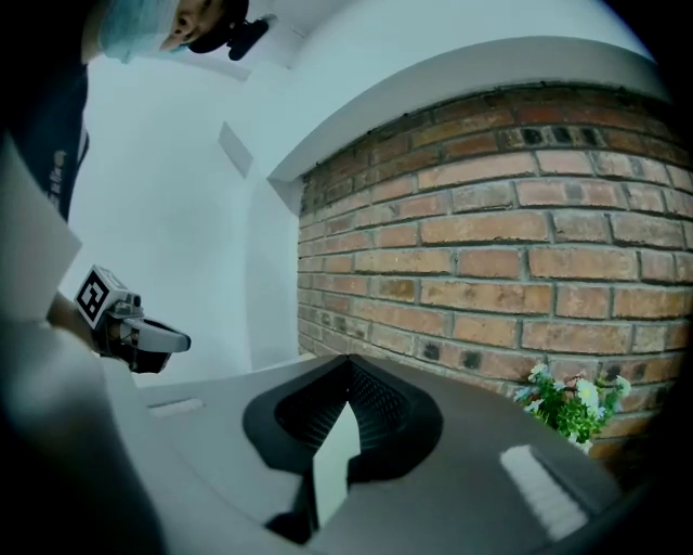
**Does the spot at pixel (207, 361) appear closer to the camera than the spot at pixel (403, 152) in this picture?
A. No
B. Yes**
A

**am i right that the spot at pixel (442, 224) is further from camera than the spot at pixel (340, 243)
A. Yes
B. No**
B

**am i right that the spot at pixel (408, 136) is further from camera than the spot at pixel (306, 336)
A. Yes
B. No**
B

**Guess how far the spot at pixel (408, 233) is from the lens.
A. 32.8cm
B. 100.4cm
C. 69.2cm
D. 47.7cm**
A

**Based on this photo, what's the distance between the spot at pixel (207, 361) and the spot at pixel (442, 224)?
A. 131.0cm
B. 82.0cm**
B

